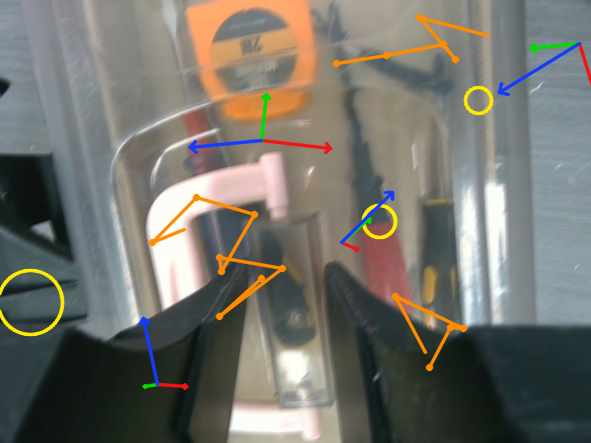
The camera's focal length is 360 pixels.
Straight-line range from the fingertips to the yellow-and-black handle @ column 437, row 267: 0.10 m.
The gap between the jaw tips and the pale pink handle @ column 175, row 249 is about 0.05 m.
